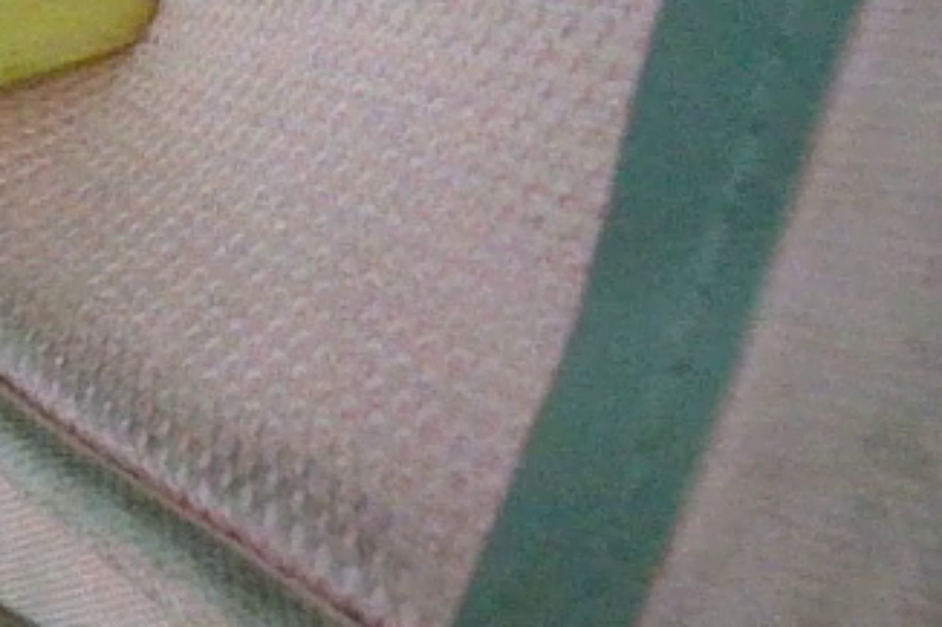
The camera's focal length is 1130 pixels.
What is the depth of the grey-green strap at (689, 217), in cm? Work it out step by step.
True size ~ 1.1 cm
Endpoints: (612, 191), (773, 247)
Size in pixels = sqrt((773 - 612)**2 + (247 - 191)**2) = 170 px
Distance from the camera = focal length * true size / size in pixels = 1130 * 1.1 / 170 = 7.3 cm
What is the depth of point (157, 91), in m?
0.096
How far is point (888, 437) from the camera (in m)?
0.067
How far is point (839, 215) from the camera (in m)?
0.067
